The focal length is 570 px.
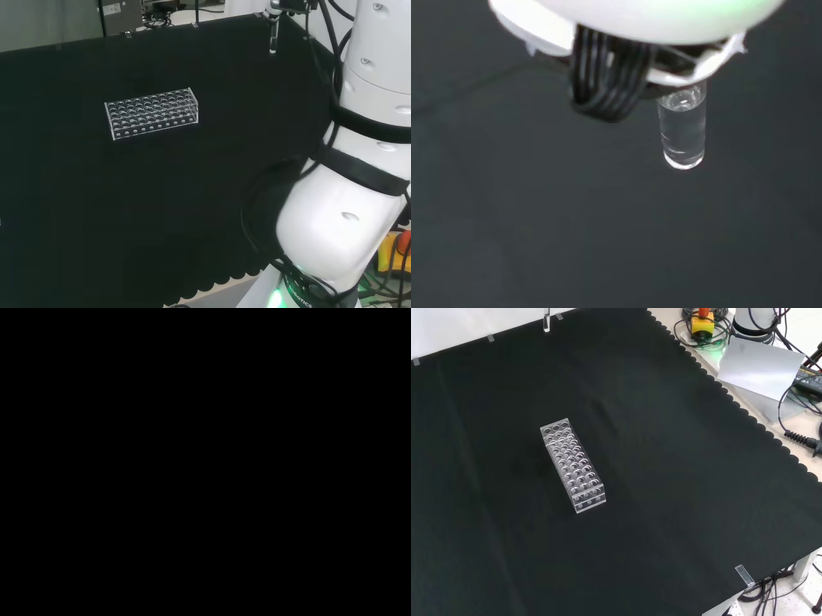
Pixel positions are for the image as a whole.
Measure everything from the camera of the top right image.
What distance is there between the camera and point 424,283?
440mm

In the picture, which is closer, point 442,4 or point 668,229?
point 668,229

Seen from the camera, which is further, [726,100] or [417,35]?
[417,35]

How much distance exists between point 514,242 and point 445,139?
135 millimetres

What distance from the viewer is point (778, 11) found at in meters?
0.607

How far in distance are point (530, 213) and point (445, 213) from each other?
7.2 centimetres

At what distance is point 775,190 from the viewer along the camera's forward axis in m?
0.474

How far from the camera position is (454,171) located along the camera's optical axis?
505 mm

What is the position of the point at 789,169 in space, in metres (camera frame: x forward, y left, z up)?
(0.486, -0.144, -0.013)

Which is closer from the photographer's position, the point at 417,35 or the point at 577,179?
the point at 577,179

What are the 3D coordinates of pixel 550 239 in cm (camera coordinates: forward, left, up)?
(45.8, 5.3, -6.9)

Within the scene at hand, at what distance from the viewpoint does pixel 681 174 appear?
1.603 feet

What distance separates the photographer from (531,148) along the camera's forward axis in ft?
1.690

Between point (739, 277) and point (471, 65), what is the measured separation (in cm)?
34.1

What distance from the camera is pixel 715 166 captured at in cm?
49.2

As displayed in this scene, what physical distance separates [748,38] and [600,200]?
0.789 feet

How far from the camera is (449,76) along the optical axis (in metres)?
0.580

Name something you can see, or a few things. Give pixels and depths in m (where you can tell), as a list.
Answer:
- test tube [683,135]
- black cloth [575,253]: 0.449 m
